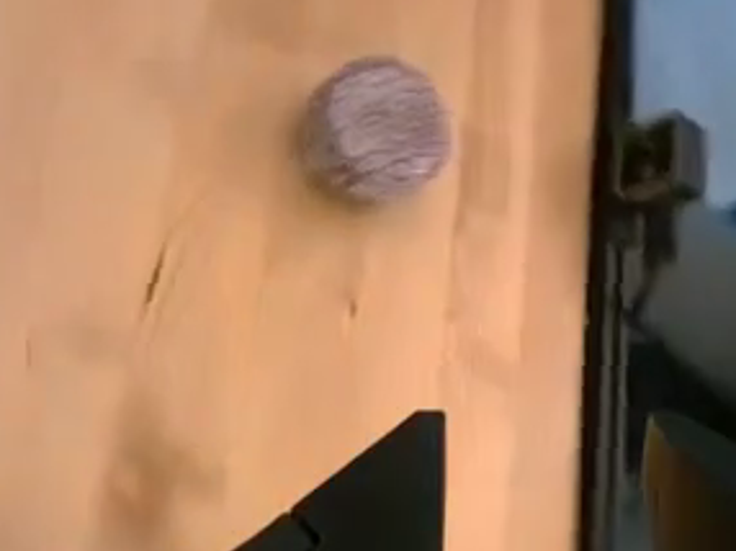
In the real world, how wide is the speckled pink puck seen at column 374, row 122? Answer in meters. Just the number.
0.07
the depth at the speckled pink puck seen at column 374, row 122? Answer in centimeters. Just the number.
37
